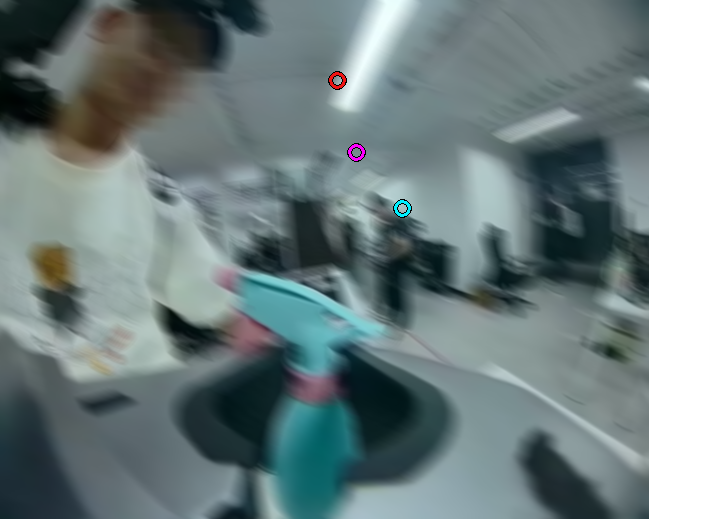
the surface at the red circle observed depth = 157 cm.
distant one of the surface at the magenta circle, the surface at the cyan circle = The surface at the cyan circle.
